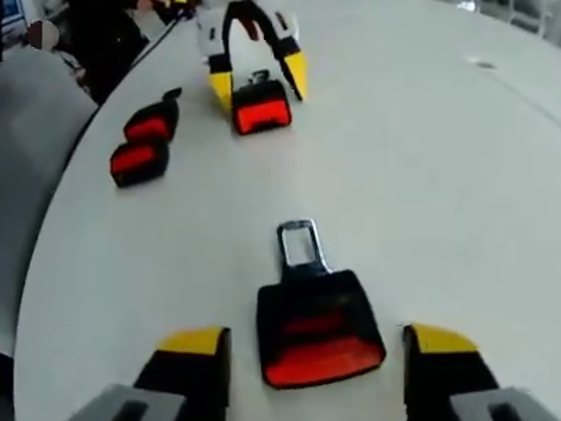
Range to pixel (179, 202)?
Roughly 21.2 centimetres.
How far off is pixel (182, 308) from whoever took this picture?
Roughly 15.2 centimetres.
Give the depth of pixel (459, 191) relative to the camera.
Roughly 17.5 centimetres.
